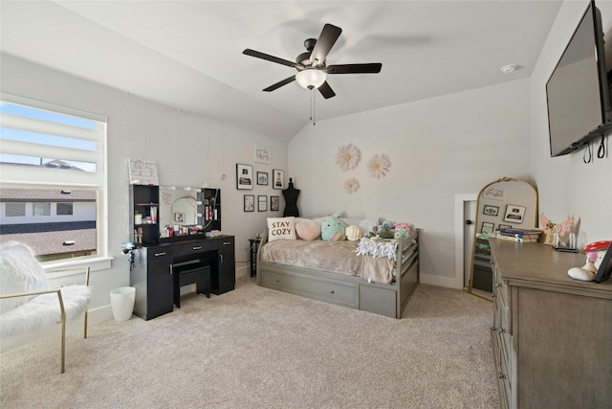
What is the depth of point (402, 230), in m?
3.573
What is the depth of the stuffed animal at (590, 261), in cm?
109.5
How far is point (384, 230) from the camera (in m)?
3.754
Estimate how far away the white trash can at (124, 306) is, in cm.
273.6
